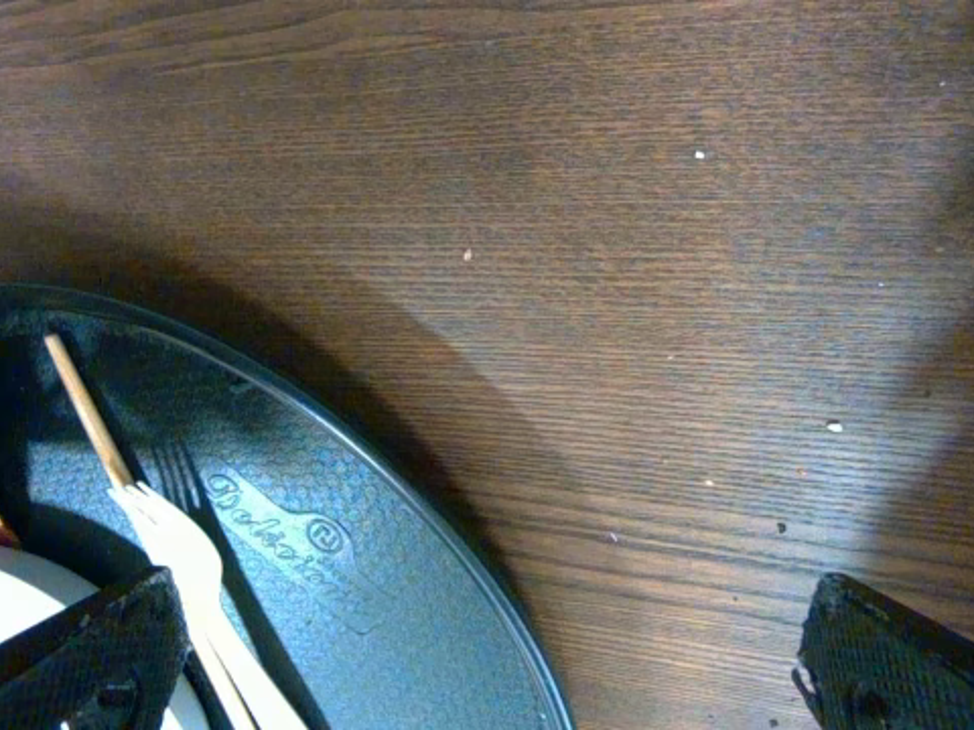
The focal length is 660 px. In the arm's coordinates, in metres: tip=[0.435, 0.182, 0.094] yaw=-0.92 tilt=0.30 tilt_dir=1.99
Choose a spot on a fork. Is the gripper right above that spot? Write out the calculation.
Fork: at (177, 544)
Going straight down, the gripper lands at: (599, 365)
Gap right in the image: about -0.156 m
Gap up in the image: about -0.089 m
Image right, in the arm's axes = (cos(yaw), sin(yaw)) = (cos(-0.92), sin(-0.92)) = (0.606, -0.796)
Image up, in the arm's axes = (-sin(yaw), cos(yaw)) = (0.796, 0.606)
Move = gap right * image right + gap up * image up = -0.156 * (0.606, -0.796) + (-0.089) * (0.796, 0.606) = (-0.165, 0.070) m
New position = tip + move = (0.435, 0.182) + (-0.165, 0.070) = (0.270, 0.252) m
Length of the move = sqrt((-0.165)^2 + 0.070^2) = 0.179 m
Lined up (within 0.02 m)? 0.179 >= 0.02, so no
